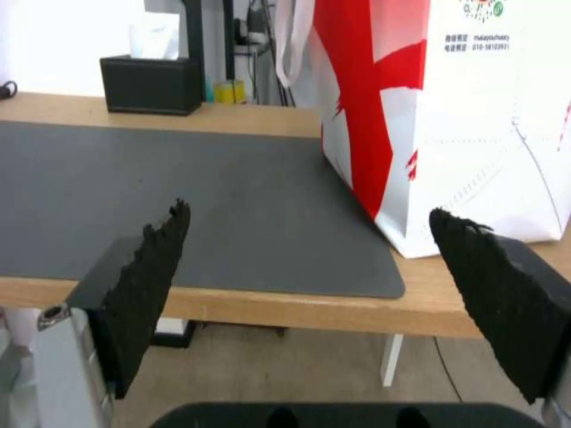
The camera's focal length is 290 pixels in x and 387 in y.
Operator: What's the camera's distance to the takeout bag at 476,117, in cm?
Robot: 27.0 cm.
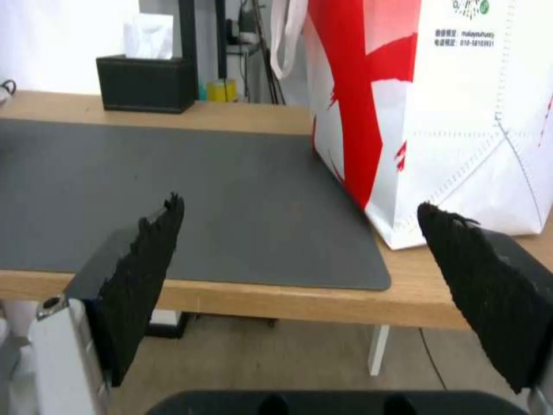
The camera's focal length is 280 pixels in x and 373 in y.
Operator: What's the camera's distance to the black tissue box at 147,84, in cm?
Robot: 69.2 cm.
